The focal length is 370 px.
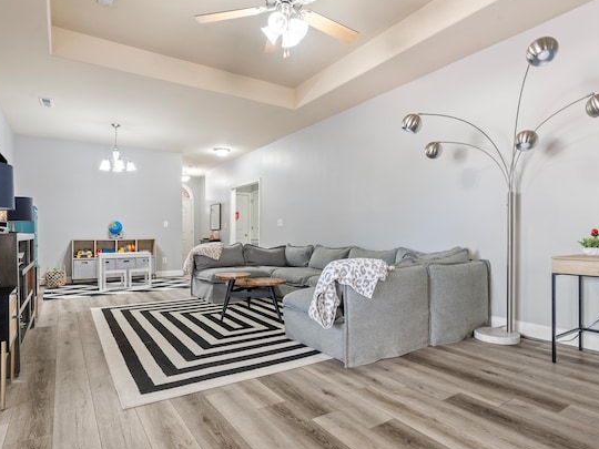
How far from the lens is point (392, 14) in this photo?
11.2ft

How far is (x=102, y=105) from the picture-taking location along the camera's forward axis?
5026 mm

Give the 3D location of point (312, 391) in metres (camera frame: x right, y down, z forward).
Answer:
(0.08, 1.00, 2.19)

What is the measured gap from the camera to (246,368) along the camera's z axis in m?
2.55

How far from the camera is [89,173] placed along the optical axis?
283 inches

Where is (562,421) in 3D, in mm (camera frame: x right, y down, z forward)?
(1312, 984, 1816)

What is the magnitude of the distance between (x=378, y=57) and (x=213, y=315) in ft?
10.7

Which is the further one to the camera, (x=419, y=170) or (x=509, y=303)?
(x=419, y=170)

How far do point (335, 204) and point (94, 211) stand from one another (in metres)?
4.81

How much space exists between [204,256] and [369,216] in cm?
237

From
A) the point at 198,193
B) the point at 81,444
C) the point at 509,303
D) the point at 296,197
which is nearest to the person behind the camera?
the point at 81,444

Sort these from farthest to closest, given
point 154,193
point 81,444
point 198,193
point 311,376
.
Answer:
point 198,193 → point 154,193 → point 311,376 → point 81,444

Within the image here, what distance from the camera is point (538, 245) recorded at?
3.15m

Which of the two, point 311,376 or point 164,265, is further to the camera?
point 164,265

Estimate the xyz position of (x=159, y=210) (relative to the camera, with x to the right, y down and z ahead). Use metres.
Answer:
(-2.96, -0.30, 7.86)

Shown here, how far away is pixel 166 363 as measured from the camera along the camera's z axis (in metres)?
2.66

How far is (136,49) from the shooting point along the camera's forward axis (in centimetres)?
400

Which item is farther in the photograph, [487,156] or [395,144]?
[395,144]

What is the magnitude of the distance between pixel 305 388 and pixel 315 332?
67cm

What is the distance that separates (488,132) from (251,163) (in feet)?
17.2

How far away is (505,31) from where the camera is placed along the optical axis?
3208mm

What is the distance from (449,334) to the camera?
309cm

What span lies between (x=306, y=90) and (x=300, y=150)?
4.84 feet
